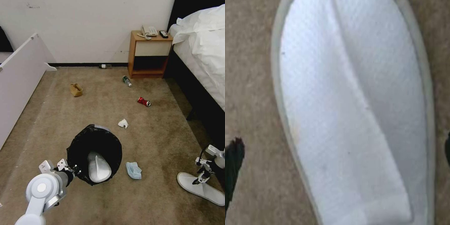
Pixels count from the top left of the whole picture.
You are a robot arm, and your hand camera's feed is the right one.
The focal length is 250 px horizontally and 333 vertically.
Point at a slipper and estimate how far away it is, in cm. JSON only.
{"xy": [356, 117], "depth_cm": 15.7}
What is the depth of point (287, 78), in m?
0.185
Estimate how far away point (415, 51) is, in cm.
17.2
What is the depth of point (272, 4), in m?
0.197
